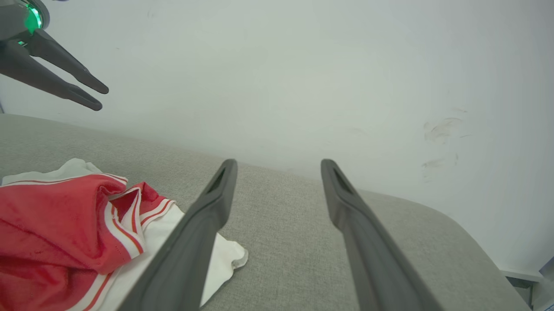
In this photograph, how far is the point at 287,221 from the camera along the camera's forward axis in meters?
0.281

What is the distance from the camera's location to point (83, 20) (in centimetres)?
52.2

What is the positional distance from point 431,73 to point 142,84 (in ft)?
2.348

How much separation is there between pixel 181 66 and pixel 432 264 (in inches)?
24.95

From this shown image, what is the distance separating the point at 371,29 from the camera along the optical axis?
43.5 centimetres

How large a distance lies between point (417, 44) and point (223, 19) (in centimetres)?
42.6

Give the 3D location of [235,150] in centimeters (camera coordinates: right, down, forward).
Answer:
(-11.7, -0.7, 60.4)

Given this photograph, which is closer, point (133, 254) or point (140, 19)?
point (133, 254)

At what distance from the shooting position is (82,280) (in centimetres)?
16.9

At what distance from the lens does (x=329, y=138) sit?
0.546 m

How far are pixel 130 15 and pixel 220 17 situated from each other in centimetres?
23.6

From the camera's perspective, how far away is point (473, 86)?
0.443 meters

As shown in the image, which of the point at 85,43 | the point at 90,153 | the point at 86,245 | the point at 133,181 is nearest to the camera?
the point at 86,245

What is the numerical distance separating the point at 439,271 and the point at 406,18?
0.459 metres

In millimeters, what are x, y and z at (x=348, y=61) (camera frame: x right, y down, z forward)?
(161, -207, 467)

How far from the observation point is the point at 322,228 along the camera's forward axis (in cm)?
28.3

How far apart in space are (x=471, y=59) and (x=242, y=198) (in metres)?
0.545

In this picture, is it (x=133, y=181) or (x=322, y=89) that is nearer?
(x=133, y=181)

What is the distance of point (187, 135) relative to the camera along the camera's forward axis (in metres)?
0.608

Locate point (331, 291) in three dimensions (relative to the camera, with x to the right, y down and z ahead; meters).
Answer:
(0.056, 0.139, 0.207)

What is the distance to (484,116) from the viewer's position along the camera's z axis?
1.516 ft

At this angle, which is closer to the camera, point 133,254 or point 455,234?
point 133,254

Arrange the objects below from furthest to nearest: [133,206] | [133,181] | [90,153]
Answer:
1. [90,153]
2. [133,181]
3. [133,206]
